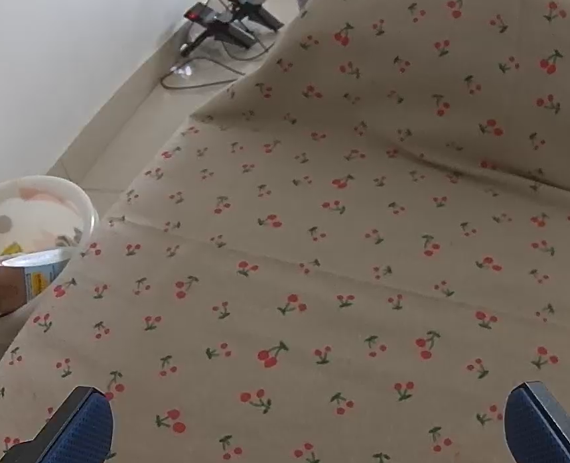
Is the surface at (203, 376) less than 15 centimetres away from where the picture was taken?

No

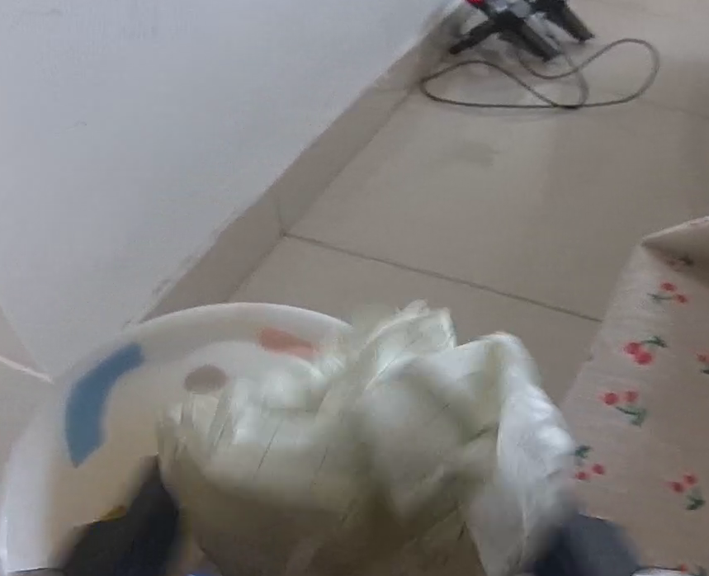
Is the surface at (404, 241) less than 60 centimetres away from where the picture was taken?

No

